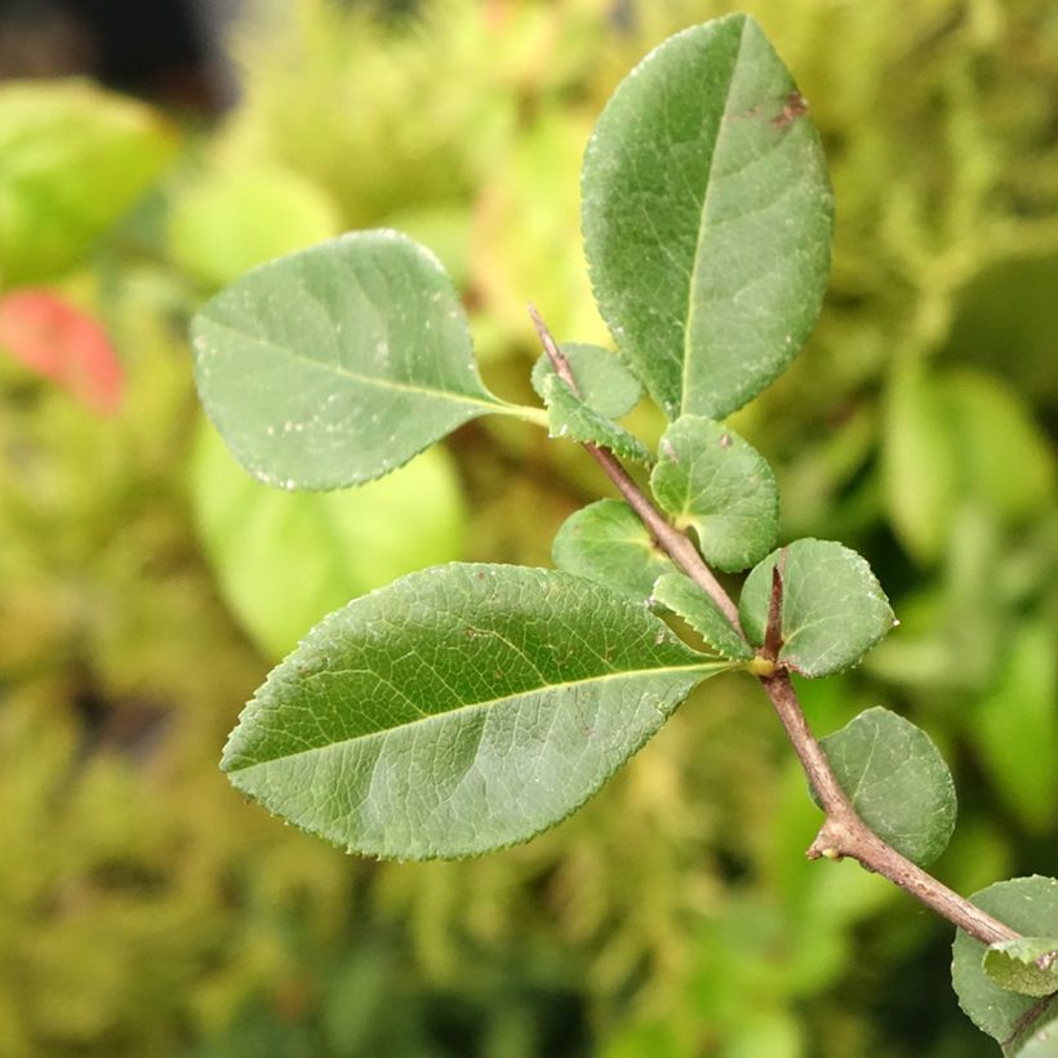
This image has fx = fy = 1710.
the small round leaf at (338, 363) depth estimate: 15.4 centimetres
estimated 3D distance, the leaf midrib at (484, 706) to the small round leaf at (338, 363): 4.0 centimetres
3D dist the thorn on branch at (774, 613) to the point at (630, 127): 4.5 centimetres
camera depth of the thorn on branch at (774, 613): 12.9 centimetres
estimated depth of the leaf midrib at (484, 706): 12.8 centimetres
the point at (630, 127) depth value: 14.5 centimetres
the point at (336, 652) z distance from camera: 12.5 centimetres
